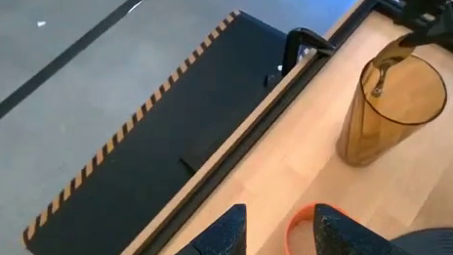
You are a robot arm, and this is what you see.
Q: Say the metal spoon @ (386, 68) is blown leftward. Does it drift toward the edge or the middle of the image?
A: The middle.
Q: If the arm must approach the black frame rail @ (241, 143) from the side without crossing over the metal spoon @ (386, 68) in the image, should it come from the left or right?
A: Left.
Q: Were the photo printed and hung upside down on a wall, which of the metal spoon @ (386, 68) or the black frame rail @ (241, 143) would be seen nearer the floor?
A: The metal spoon.
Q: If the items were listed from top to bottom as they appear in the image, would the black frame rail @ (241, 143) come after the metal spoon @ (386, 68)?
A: Yes.
